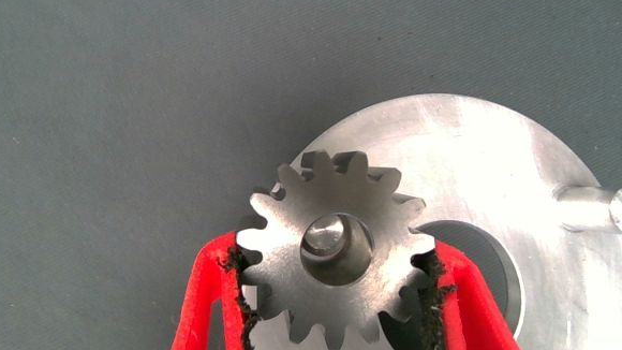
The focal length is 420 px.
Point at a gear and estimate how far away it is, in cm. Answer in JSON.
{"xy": [337, 244], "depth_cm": 9.5}
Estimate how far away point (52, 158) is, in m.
0.133
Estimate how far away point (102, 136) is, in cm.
13.6
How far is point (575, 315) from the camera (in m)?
0.136
